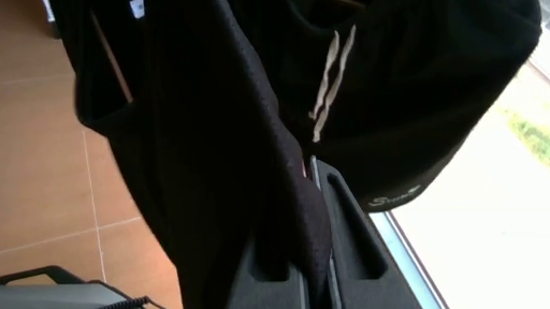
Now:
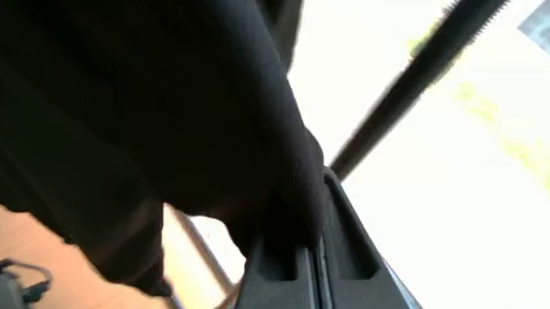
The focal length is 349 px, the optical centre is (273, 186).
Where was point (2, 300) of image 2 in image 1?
out of view
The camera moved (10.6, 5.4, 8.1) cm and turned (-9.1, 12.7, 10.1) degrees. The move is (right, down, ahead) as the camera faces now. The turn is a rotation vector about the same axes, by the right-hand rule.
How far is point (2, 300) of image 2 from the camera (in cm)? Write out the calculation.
Match in image 1: out of view, so can't triangulate
Depth by eye: about 69.5 cm
